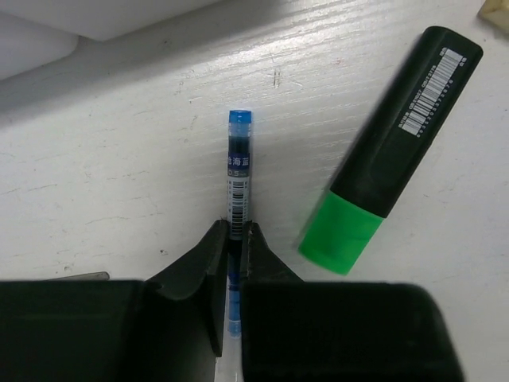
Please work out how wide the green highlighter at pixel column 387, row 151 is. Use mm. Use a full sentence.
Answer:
The breadth of the green highlighter at pixel column 387, row 151 is about 26 millimetres.
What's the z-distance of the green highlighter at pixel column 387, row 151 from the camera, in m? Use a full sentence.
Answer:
The distance between the lens and the green highlighter at pixel column 387, row 151 is 0.123 metres.
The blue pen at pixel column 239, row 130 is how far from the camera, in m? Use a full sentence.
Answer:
The camera is separated from the blue pen at pixel column 239, row 130 by 0.129 metres.
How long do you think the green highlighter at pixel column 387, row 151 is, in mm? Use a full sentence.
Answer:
The object referred to as the green highlighter at pixel column 387, row 151 is roughly 104 millimetres long.
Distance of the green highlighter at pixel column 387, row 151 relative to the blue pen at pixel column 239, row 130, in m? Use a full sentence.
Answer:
The distance separating the blue pen at pixel column 239, row 130 and the green highlighter at pixel column 387, row 151 is roughly 0.060 metres.
